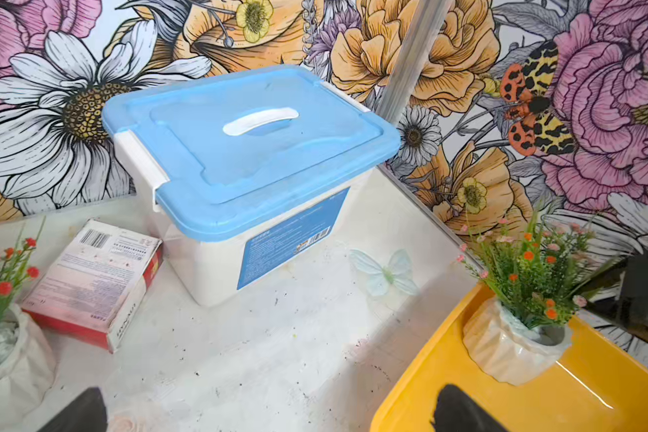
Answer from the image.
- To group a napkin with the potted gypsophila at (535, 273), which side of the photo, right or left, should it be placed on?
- right
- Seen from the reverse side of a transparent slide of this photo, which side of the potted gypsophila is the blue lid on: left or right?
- right
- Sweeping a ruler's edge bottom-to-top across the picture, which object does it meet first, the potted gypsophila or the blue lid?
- the potted gypsophila
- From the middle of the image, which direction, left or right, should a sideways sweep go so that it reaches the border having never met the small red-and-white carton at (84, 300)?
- right
